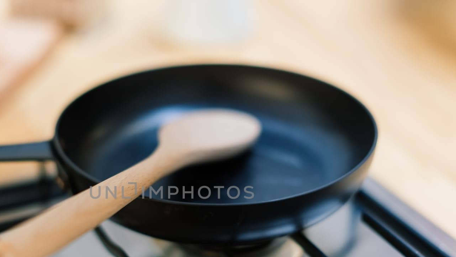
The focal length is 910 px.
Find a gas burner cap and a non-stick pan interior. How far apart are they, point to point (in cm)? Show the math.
Gas burner cap: pixel (244, 254), depth ≈ 59.4 cm
Non-stick pan interior: pixel (270, 95), depth ≈ 68.0 cm
Gap across the image ≈ 11.6 cm
Depth gap = 68.0 − 59.4 = 8.6 cm
Total distance = √(gap across the image² + depth gap²) = √(11.6² + 8.6²) = 14.4 cm
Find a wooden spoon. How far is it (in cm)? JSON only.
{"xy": [129, 184], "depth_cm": 51.3}
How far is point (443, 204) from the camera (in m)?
0.65
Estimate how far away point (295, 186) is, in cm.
60.5
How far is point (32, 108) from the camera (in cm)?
77.3
